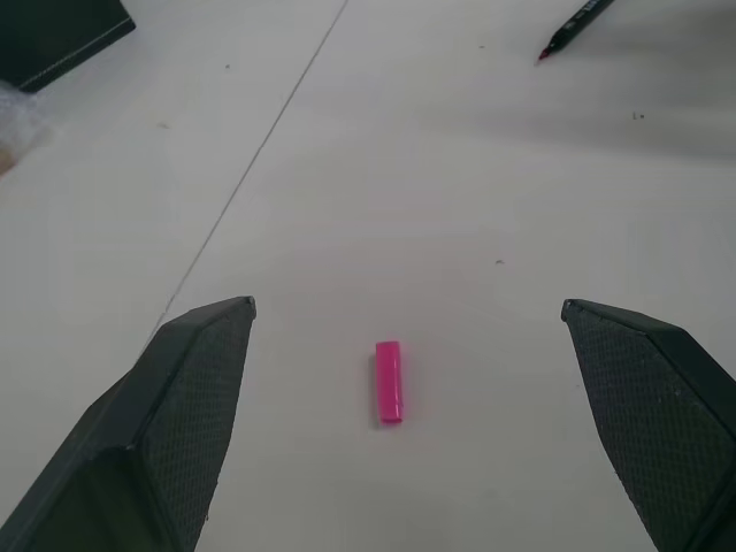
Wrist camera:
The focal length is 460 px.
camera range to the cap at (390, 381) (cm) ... 18
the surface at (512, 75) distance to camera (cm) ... 27
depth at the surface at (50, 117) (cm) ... 37
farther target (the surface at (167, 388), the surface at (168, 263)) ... surface at (168, 263)
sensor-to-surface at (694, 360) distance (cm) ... 7
